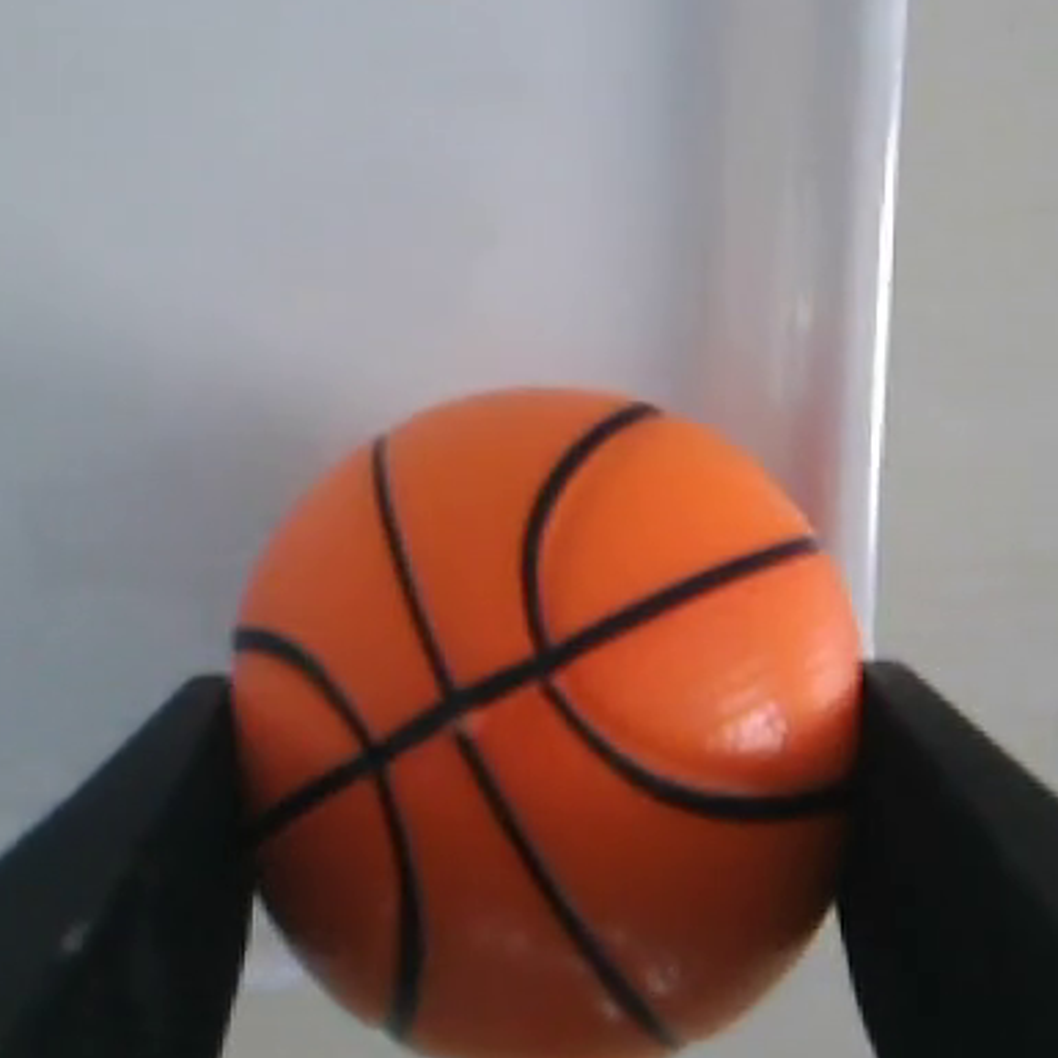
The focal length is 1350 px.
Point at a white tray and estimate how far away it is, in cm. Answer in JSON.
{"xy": [125, 152], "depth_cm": 14.9}
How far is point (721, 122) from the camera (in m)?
0.153
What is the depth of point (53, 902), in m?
0.082
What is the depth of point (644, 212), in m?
0.154
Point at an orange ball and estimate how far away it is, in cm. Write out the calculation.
Position in the image: (548, 658)
Edge pixels: (240, 733), (856, 733)
Apparent size = 856 − 240 = 616 px
Real size ≈ 4.9 cm
Distance = focal length × real size ÷ apparent size = 1350 × 4.9 ÷ 616 = 10.7 cm
